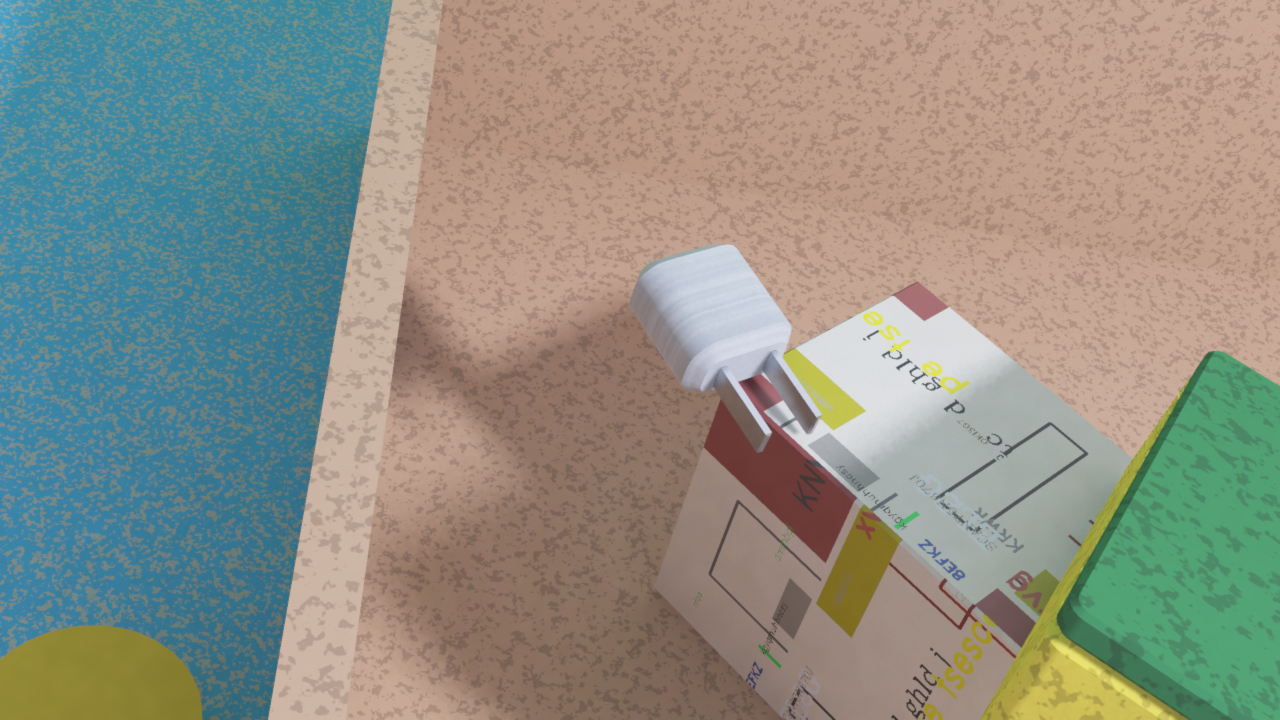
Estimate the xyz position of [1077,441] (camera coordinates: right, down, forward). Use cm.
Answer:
(9.5, 1.8, 37.1)

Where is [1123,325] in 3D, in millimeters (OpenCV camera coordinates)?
(147, -11, 521)

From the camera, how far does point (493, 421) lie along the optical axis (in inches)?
17.27

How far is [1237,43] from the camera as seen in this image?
0.490 m

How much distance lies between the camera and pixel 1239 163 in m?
0.521

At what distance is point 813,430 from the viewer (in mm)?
351

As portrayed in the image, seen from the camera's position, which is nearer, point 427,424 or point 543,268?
point 427,424

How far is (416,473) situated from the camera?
0.421 meters

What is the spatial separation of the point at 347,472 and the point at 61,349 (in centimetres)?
19.3

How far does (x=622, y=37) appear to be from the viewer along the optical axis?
48.8 cm

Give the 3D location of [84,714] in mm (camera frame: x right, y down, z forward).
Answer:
(-105, 67, 322)

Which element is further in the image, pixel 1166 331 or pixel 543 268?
pixel 1166 331

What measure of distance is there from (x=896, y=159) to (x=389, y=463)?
19.1cm

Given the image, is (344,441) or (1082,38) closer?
(344,441)

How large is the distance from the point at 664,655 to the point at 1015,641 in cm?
9.8

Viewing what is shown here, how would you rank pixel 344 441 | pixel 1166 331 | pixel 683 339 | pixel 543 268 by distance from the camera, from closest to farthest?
pixel 344 441, pixel 683 339, pixel 543 268, pixel 1166 331

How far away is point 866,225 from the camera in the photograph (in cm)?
52.9

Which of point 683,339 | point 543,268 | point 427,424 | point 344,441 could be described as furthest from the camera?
point 543,268

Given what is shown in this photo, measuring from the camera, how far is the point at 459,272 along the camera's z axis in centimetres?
47.5

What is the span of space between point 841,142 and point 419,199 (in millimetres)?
127

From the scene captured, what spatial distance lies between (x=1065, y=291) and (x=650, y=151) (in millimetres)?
135

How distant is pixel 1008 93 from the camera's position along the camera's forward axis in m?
0.502

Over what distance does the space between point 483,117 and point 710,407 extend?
0.385ft
